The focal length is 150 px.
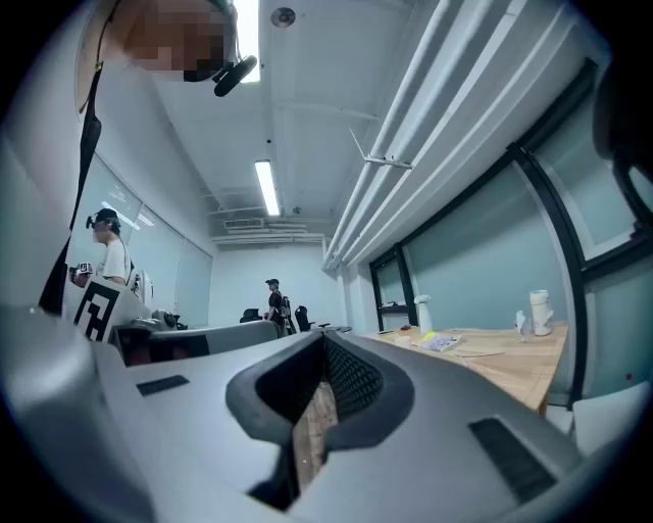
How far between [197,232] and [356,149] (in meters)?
3.276

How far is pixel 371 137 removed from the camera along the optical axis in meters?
1.640

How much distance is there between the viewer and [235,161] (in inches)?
81.39

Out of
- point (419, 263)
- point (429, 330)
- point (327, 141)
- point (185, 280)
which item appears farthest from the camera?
point (185, 280)

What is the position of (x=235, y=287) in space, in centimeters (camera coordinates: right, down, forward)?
(-207.8, 64.9, 311.9)

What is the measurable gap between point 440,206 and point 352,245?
4.839 ft

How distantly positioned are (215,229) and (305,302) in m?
2.811

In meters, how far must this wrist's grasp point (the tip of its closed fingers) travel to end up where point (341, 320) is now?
3.439

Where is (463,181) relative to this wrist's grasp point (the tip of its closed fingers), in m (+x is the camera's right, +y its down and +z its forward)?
(1.029, -0.635, 0.758)

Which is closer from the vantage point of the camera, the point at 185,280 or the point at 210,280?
the point at 185,280

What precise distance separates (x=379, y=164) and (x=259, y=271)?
10.592 feet

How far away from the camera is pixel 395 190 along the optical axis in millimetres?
1328

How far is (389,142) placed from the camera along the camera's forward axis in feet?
2.698

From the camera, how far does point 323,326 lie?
2763mm

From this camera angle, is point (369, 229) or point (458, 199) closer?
point (458, 199)

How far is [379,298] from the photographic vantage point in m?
2.532

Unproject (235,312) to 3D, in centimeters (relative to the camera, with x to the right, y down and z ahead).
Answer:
(-199.2, 114.9, 292.3)

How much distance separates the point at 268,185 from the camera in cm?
201.1

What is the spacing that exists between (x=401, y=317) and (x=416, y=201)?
156.3 cm

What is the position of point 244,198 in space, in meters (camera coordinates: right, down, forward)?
(-1.722, -1.234, 2.833)

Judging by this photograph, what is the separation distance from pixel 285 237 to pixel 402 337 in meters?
3.182

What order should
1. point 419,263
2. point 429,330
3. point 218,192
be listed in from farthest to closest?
point 218,192 → point 419,263 → point 429,330

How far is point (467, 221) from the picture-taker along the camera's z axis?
3.334ft

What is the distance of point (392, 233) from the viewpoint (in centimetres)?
167.7

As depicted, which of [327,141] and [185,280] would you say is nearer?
[327,141]

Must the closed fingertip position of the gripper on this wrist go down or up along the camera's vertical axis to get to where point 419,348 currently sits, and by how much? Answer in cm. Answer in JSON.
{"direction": "down", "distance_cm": 44.5}

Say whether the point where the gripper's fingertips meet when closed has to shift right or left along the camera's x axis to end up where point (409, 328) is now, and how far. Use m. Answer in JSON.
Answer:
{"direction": "right", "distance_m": 0.754}
